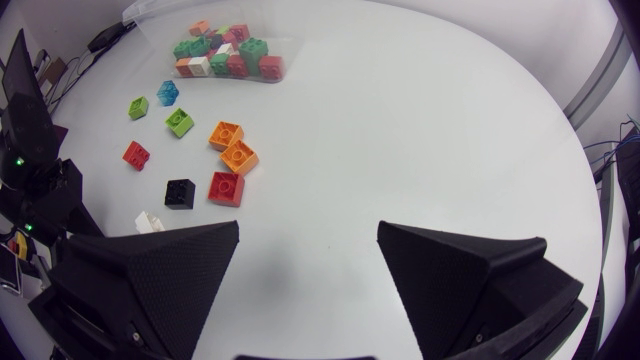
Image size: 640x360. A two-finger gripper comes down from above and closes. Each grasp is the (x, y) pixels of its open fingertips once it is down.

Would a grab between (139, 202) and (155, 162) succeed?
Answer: No

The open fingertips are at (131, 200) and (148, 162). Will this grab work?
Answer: No

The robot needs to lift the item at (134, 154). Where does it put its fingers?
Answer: [[131, 177], [148, 142]]

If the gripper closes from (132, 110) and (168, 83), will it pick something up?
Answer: No

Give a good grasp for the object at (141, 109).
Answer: [[131, 128], [150, 94]]

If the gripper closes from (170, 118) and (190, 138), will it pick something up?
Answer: Yes

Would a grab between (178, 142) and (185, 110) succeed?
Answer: Yes

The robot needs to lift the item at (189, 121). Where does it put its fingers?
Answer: [[163, 143], [201, 109]]

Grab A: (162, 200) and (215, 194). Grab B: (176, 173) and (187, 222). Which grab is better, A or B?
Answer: B

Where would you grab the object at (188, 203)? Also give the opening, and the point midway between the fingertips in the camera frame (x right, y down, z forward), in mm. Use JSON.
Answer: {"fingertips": [[176, 222], [186, 172]], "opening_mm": 64, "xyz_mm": [-157, 34, 242]}

